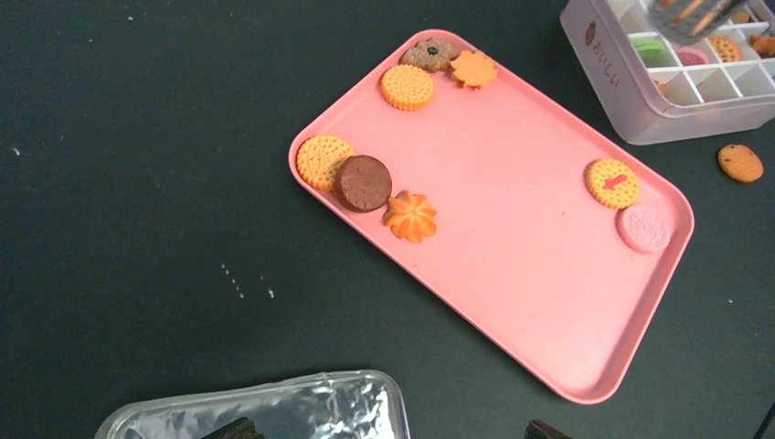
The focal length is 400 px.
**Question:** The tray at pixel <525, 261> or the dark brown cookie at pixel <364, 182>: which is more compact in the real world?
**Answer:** The dark brown cookie

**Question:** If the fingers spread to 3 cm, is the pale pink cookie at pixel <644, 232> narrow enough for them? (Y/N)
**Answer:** N

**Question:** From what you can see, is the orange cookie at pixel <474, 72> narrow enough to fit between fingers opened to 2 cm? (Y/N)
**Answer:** N

